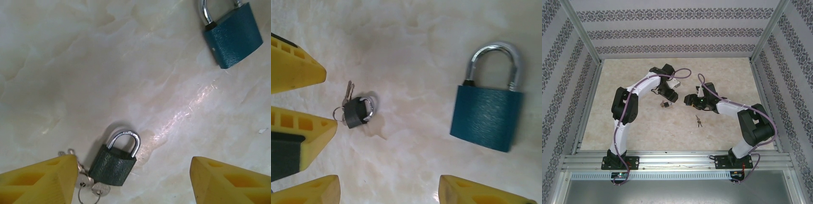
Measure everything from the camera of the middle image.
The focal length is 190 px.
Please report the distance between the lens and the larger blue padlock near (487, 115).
Maybe 11.1 cm.
